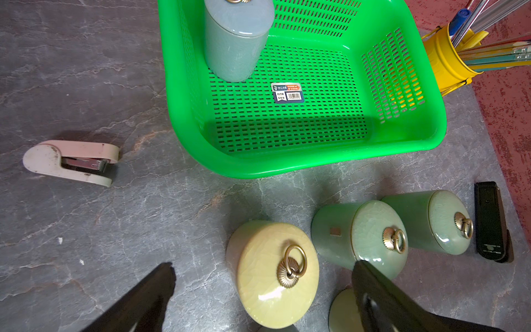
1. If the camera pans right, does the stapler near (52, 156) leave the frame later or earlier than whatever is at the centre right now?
earlier
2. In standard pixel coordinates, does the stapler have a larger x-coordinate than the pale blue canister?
no
